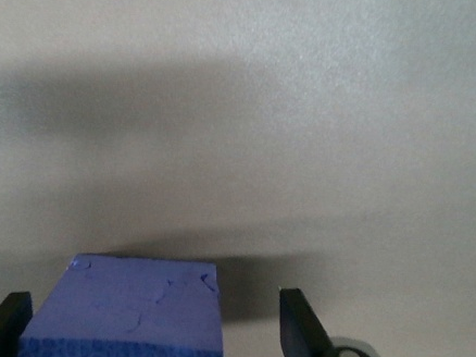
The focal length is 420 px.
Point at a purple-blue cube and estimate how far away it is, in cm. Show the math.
Position in the image: (128, 328)
Edge pixels: (26, 328), (221, 328)
Apparent size = 221 − 26 = 195 px
Actual size ≈ 5.9 cm
Depth = focal length × actual size / apparent size = 420 × 5.9 / 195 = 12.7 cm
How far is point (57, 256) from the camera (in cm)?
18.0
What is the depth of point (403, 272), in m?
0.176
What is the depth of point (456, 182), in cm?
16.9
